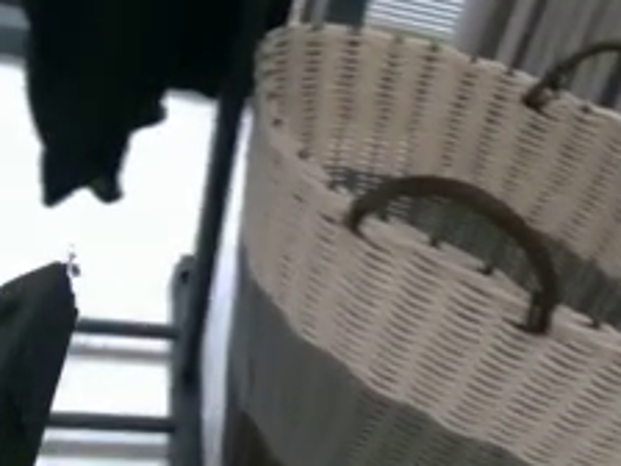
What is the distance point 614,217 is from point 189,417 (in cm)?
51.2

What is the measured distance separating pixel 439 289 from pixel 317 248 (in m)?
0.102

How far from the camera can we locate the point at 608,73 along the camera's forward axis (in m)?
1.368

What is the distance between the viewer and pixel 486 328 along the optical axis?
617mm

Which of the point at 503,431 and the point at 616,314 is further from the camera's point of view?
the point at 616,314

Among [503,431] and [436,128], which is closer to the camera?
[503,431]

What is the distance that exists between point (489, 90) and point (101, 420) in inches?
21.64

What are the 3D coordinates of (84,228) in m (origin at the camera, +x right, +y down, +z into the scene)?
(-0.305, -0.004, 1.222)

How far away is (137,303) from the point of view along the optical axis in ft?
3.756

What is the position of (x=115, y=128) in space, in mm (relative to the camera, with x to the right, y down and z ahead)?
(-163, -86, 761)

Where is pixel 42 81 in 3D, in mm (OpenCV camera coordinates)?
(-210, -117, 721)

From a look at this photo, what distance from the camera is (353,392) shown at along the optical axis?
0.707 metres

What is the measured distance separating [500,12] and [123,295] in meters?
0.677

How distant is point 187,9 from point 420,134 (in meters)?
0.274

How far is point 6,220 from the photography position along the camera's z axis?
119.3 cm

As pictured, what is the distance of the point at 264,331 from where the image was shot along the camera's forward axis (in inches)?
30.45

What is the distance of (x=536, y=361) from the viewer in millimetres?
618

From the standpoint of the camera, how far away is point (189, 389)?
1050mm

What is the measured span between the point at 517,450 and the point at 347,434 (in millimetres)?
140

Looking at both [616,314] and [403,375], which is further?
[616,314]

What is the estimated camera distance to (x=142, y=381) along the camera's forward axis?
1.072m
